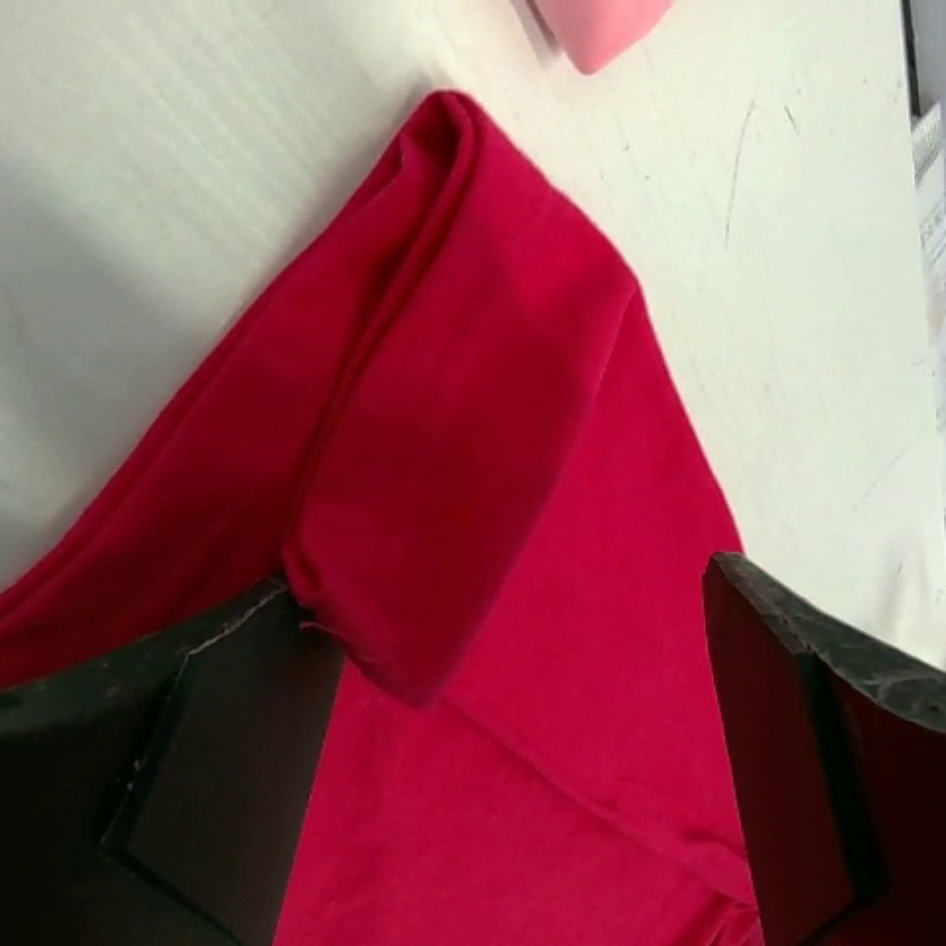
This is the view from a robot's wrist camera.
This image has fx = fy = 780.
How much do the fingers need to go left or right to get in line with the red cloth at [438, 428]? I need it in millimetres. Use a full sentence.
The side-to-side move that centers the gripper on the red cloth at [438, 428] is 16 millimetres to the left.
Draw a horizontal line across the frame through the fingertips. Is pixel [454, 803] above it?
No.
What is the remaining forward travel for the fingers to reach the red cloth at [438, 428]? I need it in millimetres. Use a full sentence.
The along-axis distance from the fingertips to the red cloth at [438, 428] works out to 19 millimetres.
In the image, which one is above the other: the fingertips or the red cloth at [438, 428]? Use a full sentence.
The red cloth at [438, 428] appears above the fingertips in the image.
